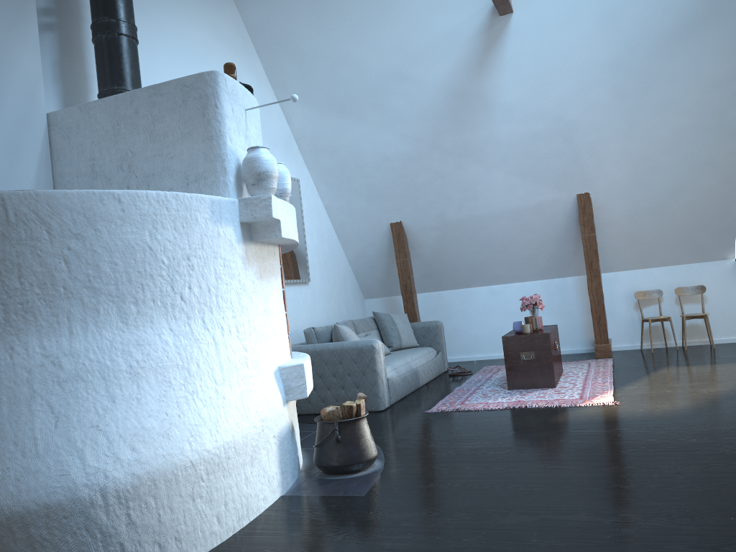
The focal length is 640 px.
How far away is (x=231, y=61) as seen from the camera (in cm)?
627

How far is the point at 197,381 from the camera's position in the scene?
2.91 metres

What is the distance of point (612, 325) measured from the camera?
25.4 feet

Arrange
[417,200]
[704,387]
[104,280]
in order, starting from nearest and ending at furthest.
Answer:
[104,280], [704,387], [417,200]

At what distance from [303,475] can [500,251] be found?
4.85 meters

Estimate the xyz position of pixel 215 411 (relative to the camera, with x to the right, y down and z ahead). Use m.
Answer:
(-0.70, 0.62, 2.91)

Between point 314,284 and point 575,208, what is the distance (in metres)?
3.12

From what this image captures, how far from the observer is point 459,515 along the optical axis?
2.77 metres

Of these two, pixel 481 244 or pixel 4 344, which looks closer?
pixel 4 344

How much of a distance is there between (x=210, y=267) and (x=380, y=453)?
1.68 metres

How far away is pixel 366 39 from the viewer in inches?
254

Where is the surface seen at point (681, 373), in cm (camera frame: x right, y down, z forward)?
(279, 87, 567)

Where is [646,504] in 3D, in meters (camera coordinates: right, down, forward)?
(1.16, 0.95, 2.67)

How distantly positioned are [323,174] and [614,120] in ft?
10.7

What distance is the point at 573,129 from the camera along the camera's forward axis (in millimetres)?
6647

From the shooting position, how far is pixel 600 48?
606 cm

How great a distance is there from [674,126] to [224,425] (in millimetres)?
5566

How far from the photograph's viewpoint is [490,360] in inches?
321

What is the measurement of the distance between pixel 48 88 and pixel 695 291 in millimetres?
6792

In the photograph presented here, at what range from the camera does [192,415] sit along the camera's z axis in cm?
278

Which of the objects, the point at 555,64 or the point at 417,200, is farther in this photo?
the point at 417,200

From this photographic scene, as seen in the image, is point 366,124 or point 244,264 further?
point 366,124

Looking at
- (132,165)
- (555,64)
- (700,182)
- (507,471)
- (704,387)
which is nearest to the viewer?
(507,471)
